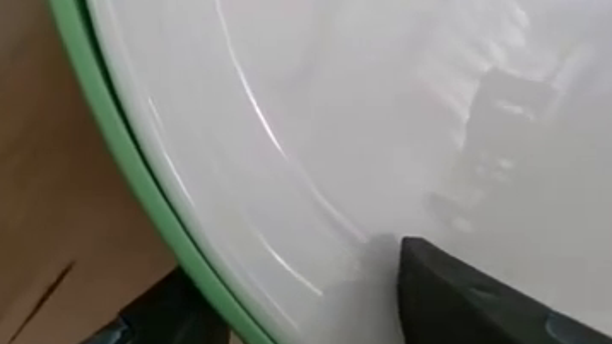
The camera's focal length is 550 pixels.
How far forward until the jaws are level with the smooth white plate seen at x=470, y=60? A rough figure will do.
2 cm
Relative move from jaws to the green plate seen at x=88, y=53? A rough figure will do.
left: 3 cm, up: 5 cm and back: 1 cm
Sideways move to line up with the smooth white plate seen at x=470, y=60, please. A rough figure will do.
right: 3 cm
